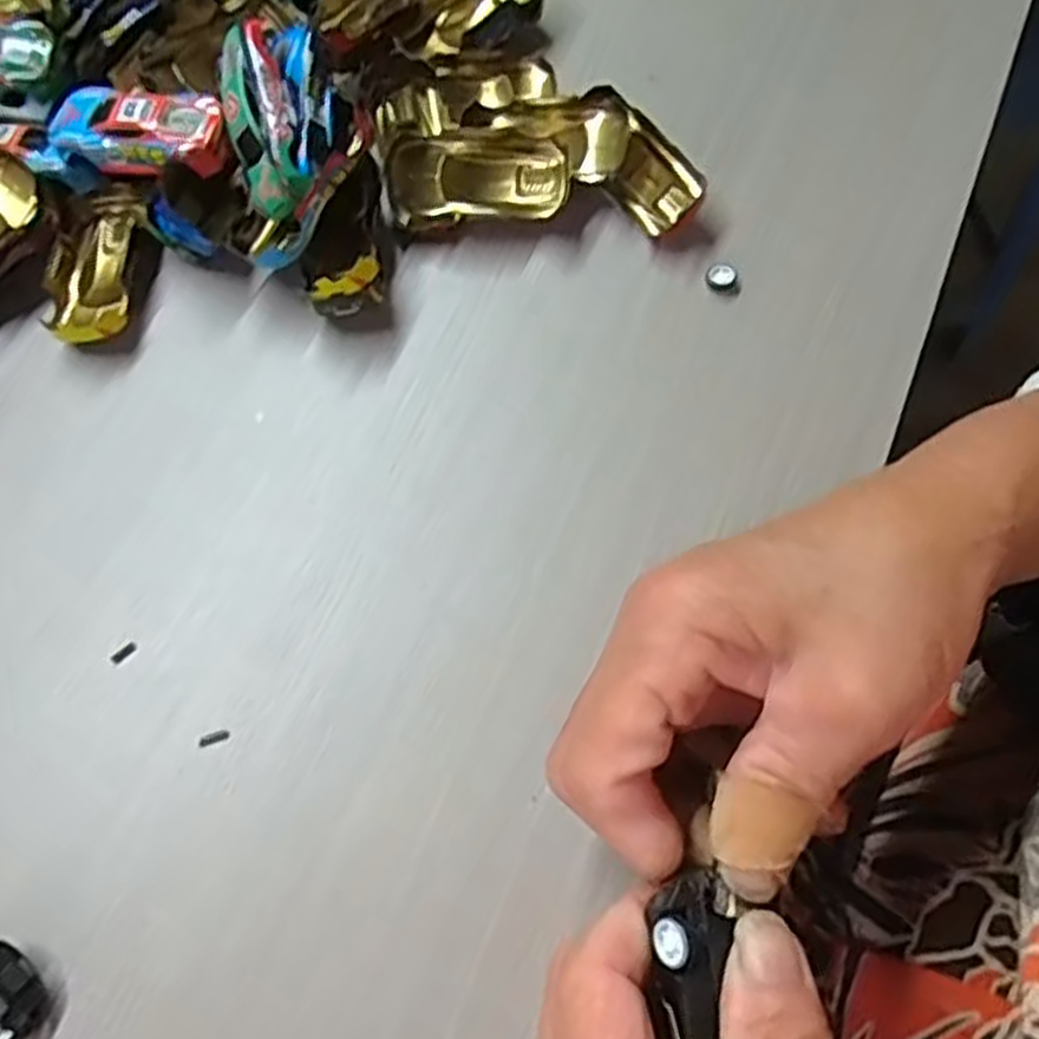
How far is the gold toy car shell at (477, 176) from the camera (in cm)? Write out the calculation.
Endpoints: (385, 184), (570, 170)
Actual span ≈ 6.9 cm
Span in pixels = sqrt((570 - 385)^2 + (184 - 170)^2) = 186 px
Focal length ≈ 910 px
Depth = focal length * actual span / span in pixels = 910 * 6.9 / 186 = 33.8 cm
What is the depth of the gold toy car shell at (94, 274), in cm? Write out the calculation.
Endpoints: (107, 188), (84, 346)
Actual span ≈ 5.8 cm
Span in pixels = sqrt((107 - 84)^2 + (346 - 188)^2) = 160 px
Depth = focal length * actual span / span in pixels = 910 * 5.8 / 160 = 33.0 cm
